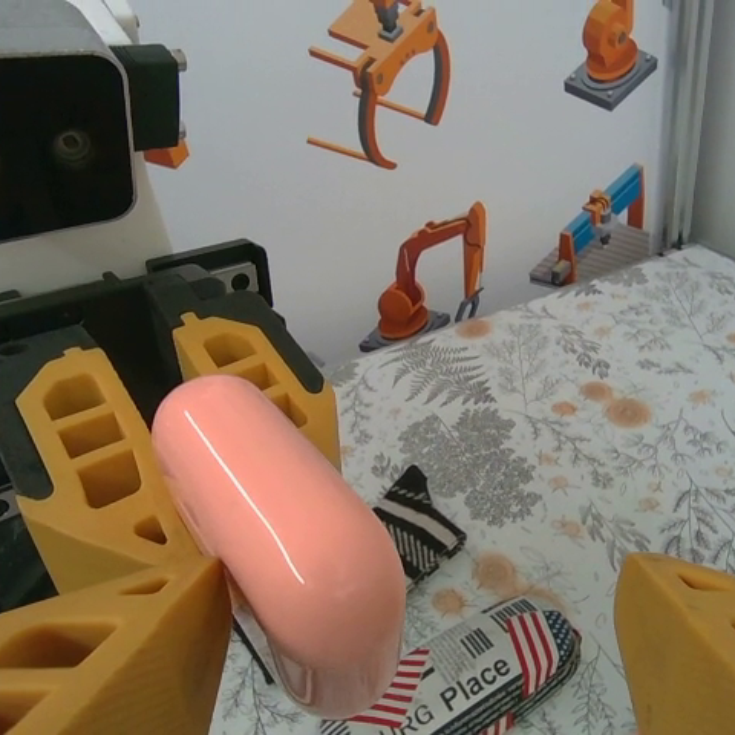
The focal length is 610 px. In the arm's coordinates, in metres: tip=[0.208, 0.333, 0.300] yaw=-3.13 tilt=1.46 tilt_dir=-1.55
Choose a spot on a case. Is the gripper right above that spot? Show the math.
Case: pixel (280, 552)
Spot straight below the gripper: (423, 586)
Error right in the picture: about -0.018 m
Error up in the picture: about -0.004 m
Picture right, in the arm's axes = (cos(yaw), sin(yaw)) = (cos(-3.13), sin(-3.13)) = (-1.000, -0.012)
Picture up, in the arm's axes = (-sin(yaw), cos(yaw)) = (0.012, -1.000)
Move = error right * picture right + error up * picture up = -0.018 * (-1.000, -0.012) + (-0.004) * (0.012, -1.000) = (0.018, 0.004) m
Goal = tip + move = (0.208, 0.333) + (0.018, 0.004) = (0.226, 0.337) m
Distance to move = sqrt(0.018^2 + 0.004^2) = 0.018 m
Lined up (within 0.02 m)? 0.018 < 0.02, so yes
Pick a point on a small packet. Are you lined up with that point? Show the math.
Small packet: pixel (464, 659)
Spot straight below the gripper: (423, 586)
Error right in the picture: about -0.012 m, after correcting for the viewing angle (in raw pixels, the point is right of the landing spot)
Error up in the picture: about 0.139 m, after correcting for the viewing angle (in raw pixels, the point is below the landing spot)
Picture right, in the arm's axes = (cos(yaw), sin(yaw)) = (cos(-3.13), sin(-3.13)) = (-1.000, -0.012)
Picture up, in the arm's axes = (-sin(yaw), cos(yaw)) = (0.012, -1.000)
Move = error right * picture right + error up * picture up = -0.012 * (-1.000, -0.012) + 0.139 * (0.012, -1.000) = (0.014, -0.139) m
Goal = tip + move = (0.208, 0.333) + (0.014, -0.139) = (0.222, 0.194) m
Distance to move = sqrt(0.014^2 + (-0.139)^2) = 0.140 m
Lined up (within 0.02 m)? 0.140 >= 0.02, so no
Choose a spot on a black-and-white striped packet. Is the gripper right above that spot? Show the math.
Black-and-white striped packet: pixel (418, 521)
Spot straight below the gripper: (423, 586)
Error right in the picture: about -0.040 m
Error up in the picture: about 0.261 m
Picture right, in the arm's axes = (cos(yaw), sin(yaw)) = (cos(-3.13), sin(-3.13)) = (-1.000, -0.012)
Picture up, in the arm's axes = (-sin(yaw), cos(yaw)) = (0.012, -1.000)
Move = error right * picture right + error up * picture up = -0.040 * (-1.000, -0.012) + 0.261 * (0.012, -1.000) = (0.043, -0.261) m
Goal = tip + move = (0.208, 0.333) + (0.043, -0.261) = (0.251, 0.072) m
Distance to move = sqrt(0.043^2 + (-0.261)^2) = 0.265 m
Lined up (within 0.02 m)? 0.265 >= 0.02, so no
